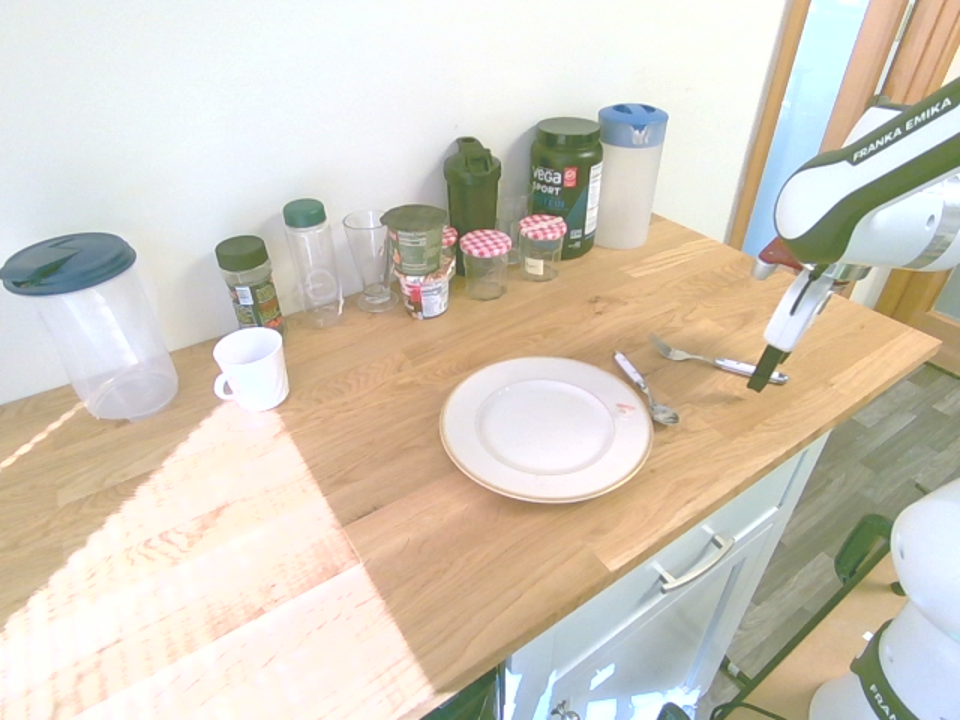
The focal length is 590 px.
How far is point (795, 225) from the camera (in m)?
0.542
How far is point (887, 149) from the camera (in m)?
0.460
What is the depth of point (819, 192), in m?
0.518
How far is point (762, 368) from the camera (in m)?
0.741
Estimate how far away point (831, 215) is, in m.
0.508
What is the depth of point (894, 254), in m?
0.533
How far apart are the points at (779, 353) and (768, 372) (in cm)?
3.6
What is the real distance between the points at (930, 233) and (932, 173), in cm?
11.0
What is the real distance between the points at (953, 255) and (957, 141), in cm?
16.8
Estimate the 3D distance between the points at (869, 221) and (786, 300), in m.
0.153
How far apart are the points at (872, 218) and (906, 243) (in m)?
0.056
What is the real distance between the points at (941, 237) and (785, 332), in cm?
17.0
